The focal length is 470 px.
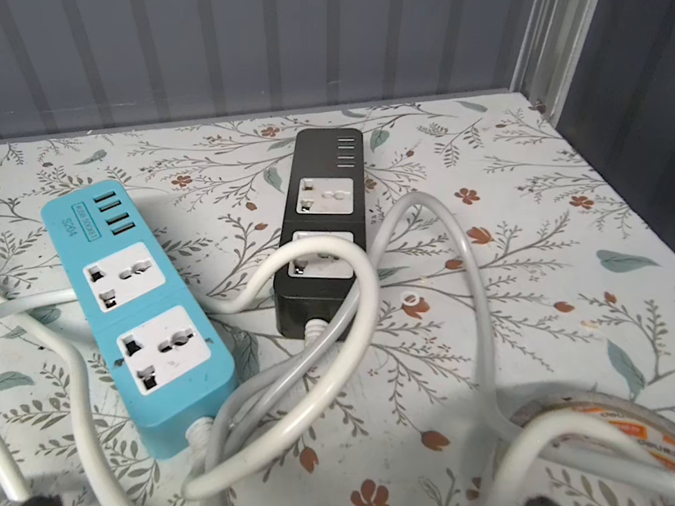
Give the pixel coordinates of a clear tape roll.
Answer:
[658,425]

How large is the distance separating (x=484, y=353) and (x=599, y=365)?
5.6 centimetres

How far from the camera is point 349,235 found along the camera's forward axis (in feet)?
0.863

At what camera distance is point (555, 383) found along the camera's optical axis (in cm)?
23.8

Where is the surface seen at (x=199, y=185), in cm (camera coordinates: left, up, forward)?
(10.8, 4.8, 34.9)

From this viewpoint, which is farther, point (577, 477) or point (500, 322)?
point (500, 322)

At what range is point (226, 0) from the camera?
39.7cm

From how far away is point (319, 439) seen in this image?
0.213m

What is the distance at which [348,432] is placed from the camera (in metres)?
0.216

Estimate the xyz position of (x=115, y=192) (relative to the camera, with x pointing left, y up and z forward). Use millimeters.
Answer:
(135, 34, 270)

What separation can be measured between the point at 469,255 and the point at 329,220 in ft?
0.276

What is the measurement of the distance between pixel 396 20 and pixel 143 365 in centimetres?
36.7

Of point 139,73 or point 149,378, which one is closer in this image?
point 149,378

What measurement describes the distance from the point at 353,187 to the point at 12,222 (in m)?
0.244

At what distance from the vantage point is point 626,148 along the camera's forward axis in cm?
39.8

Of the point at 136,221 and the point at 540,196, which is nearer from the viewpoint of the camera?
the point at 136,221

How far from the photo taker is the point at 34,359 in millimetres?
237

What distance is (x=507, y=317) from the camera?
266 mm
